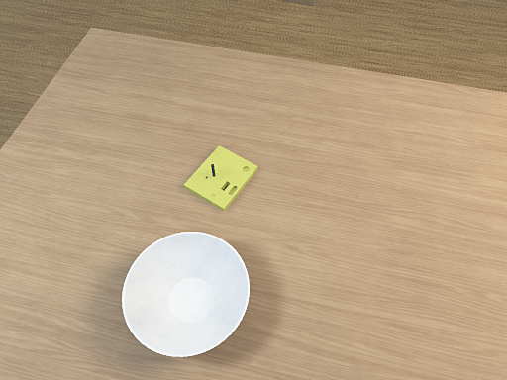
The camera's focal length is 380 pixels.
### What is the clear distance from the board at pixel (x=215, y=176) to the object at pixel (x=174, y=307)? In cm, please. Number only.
10.5

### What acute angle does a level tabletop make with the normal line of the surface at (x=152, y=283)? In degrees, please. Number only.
46

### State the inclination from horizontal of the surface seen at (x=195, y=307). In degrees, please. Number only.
0

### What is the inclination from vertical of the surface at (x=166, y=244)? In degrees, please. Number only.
43

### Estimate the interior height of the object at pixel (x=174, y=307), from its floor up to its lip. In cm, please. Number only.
6.5

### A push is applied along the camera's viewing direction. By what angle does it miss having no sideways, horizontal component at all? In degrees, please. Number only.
32

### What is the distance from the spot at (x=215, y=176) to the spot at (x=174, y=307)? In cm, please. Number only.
29.4

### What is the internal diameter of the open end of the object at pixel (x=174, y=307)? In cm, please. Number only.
21.3

